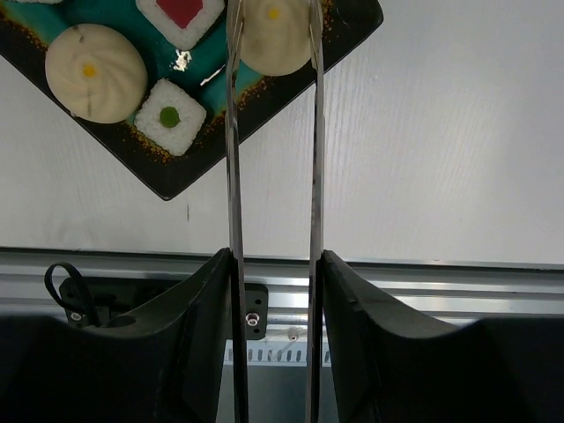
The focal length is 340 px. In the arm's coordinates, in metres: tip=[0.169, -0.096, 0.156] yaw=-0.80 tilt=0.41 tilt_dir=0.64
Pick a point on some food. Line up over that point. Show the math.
Food: at (94, 70)
Spot straight below the gripper: (270, 157)
Gap right in the image ≈ -0.105 m
Gap up in the image ≈ 0.070 m
Image right, in the arm's axes = (cos(yaw), sin(yaw)) = (cos(-0.80), sin(-0.80)) = (0.697, -0.717)
Image up, in the arm's axes = (-sin(yaw), cos(yaw)) = (0.717, 0.697)
Move = gap right * image right + gap up * image up = -0.105 * (0.697, -0.717) + 0.070 * (0.717, 0.697) = (-0.023, 0.124) m
Target = tip + move = (0.169, -0.096) + (-0.023, 0.124) = (0.146, 0.028) m
Length of the move = sqrt((-0.023)^2 + 0.124^2) = 0.126 m
Lined up to begin with (within 0.02 m)? 0.126 >= 0.02, so no
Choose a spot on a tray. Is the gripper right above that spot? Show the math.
Tray: at (30, 25)
Spot straight below the gripper: (270, 157)
Gap right in the image ≈ -0.153 m
Gap up in the image ≈ 0.093 m
Image right, in the arm's axes = (cos(yaw), sin(yaw)) = (cos(-0.80), sin(-0.80)) = (0.697, -0.717)
Image up, in the arm's axes = (-sin(yaw), cos(yaw)) = (0.717, 0.697)
Move = gap right * image right + gap up * image up = -0.153 * (0.697, -0.717) + 0.093 * (0.717, 0.697) = (-0.040, 0.175) m
Target = tip + move = (0.169, -0.096) + (-0.040, 0.175) = (0.129, 0.079) m
Length of the move = sqrt((-0.040)^2 + 0.175^2) = 0.180 m
Lined up (within 0.02 m)? 0.180 >= 0.02, so no
